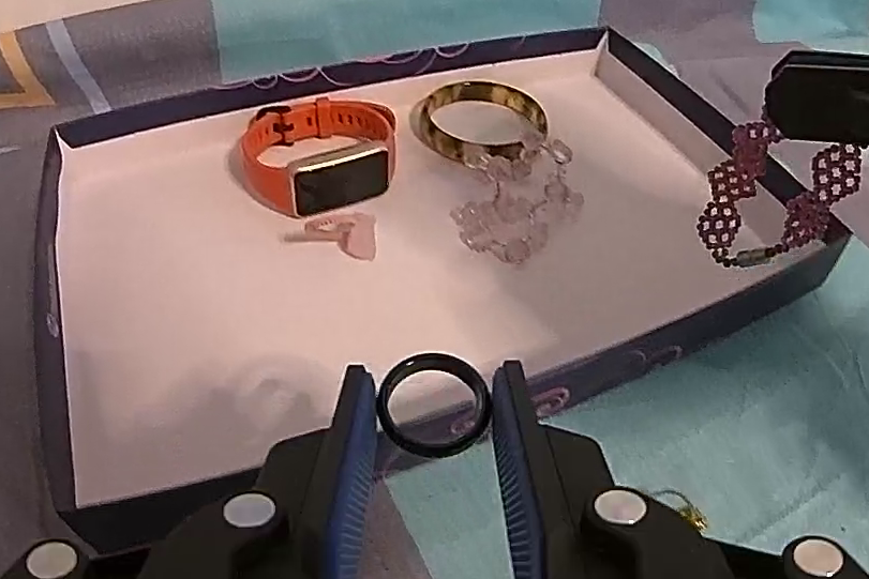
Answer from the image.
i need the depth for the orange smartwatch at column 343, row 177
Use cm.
26.0 cm
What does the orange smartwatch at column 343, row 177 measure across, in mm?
62 mm
